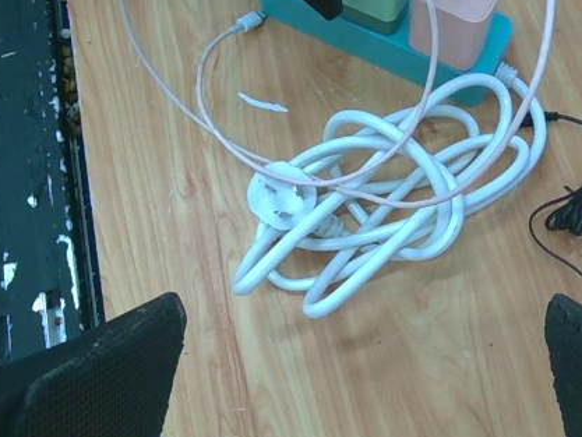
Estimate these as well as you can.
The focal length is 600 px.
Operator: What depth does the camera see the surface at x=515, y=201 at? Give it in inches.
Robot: 13.2 inches
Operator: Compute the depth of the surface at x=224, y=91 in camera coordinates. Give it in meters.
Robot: 0.386 meters
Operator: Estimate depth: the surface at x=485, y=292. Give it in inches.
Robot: 12.6 inches
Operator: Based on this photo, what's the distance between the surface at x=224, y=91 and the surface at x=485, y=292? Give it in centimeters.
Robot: 20.1 centimeters
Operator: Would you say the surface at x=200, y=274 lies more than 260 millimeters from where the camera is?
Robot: yes
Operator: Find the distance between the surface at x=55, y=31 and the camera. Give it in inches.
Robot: 16.5 inches
